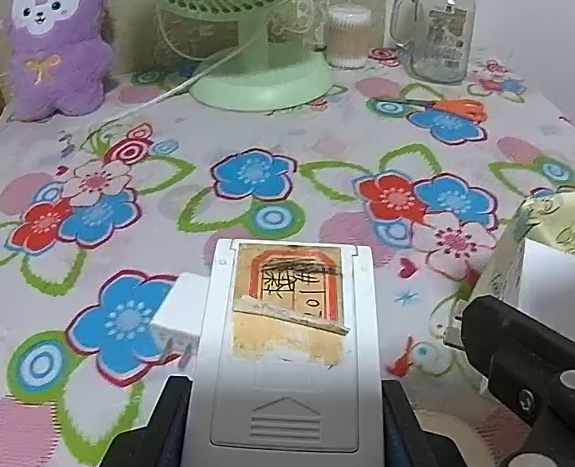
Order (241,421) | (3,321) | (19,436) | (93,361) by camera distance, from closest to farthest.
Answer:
(241,421)
(19,436)
(93,361)
(3,321)

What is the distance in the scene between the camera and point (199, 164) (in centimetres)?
44.3

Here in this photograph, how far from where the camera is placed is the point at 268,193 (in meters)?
0.408

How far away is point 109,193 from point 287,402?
359 millimetres

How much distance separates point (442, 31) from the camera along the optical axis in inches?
20.89

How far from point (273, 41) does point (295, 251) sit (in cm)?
58.6

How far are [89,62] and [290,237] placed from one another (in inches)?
13.49

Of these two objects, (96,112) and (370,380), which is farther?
(96,112)

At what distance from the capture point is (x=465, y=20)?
0.521m

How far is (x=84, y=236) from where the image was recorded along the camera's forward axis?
374mm

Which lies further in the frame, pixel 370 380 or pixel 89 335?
pixel 89 335

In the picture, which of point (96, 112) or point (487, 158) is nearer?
point (487, 158)

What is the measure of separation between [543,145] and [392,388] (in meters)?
0.455

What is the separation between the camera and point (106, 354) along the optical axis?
0.287 m

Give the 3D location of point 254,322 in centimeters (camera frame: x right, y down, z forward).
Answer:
(-0.8, 2.1, 11.5)

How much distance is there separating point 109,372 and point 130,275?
0.269ft

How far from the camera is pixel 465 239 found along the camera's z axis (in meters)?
0.359

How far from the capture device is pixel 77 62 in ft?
1.659

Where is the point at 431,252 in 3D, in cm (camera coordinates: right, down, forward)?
(10.5, 1.3, 34.9)

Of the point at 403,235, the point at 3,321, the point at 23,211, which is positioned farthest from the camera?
the point at 23,211

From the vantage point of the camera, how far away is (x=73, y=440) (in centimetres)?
24.2

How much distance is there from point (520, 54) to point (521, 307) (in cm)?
75.1

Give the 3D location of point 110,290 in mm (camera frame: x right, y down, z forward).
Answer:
(-125, 39, 329)
